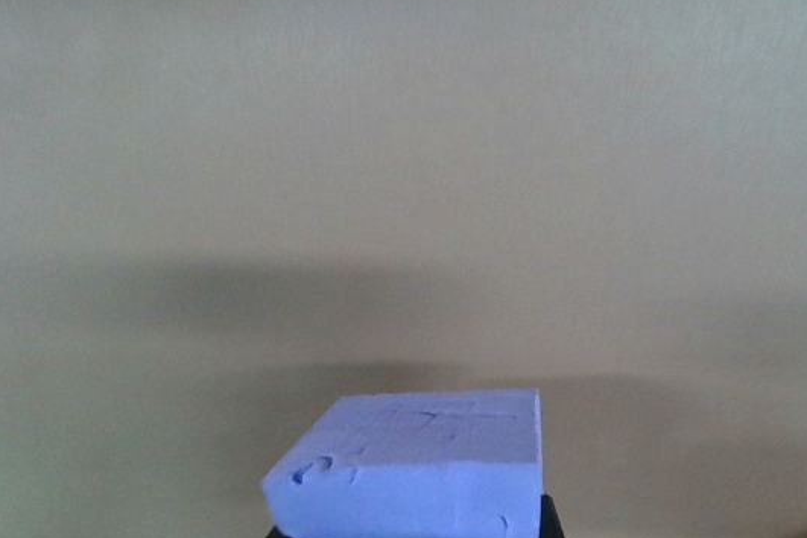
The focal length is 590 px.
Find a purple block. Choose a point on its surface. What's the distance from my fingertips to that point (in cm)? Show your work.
Where the fingertips would meet: pixel (422, 518), depth ≈ 16.4 cm
Purple block: pixel (408, 496), depth ≈ 12.2 cm
Ahead = object depth - fingertip depth = 12.2 - 16.4 = -4.2 cm
Right of the fingertips ≈ 0.0 cm
Down from the fingertips ≈ -2.0 cm
Total distance = √(ahead² + right² + down²) = √((-4.2)² + 0.0² + (-2.0)²) = 4.7 cm
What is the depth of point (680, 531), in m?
0.26
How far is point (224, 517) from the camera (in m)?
0.28
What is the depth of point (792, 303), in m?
0.23
